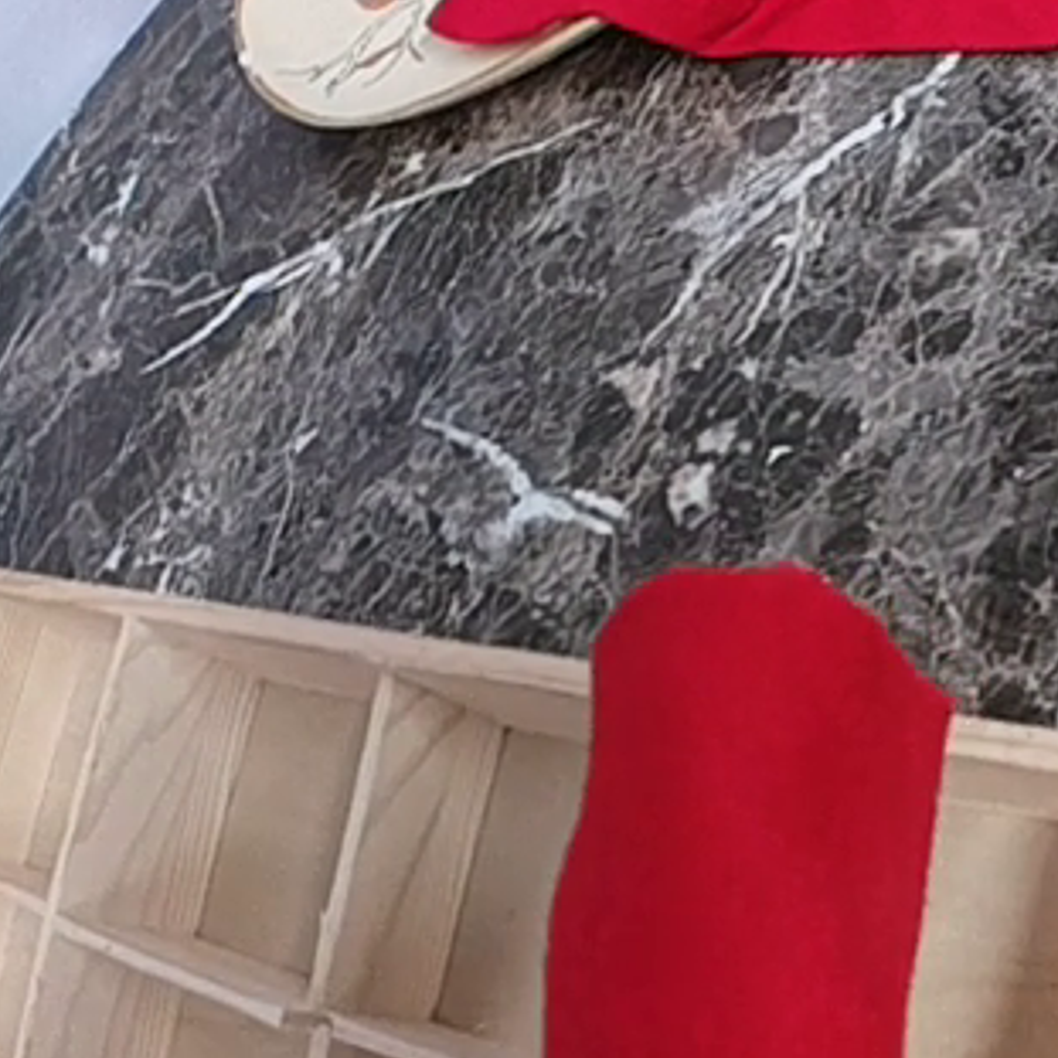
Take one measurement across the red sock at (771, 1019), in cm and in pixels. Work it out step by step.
Physical size ≈ 2.6 cm
Opposite edges: (550, 991), (904, 1037)
Size in pixels = √((904 - 550)² + (1037 - 991)²) = 357 px
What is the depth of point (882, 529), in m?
0.259
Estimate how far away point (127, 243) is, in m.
0.382
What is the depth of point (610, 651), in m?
0.091
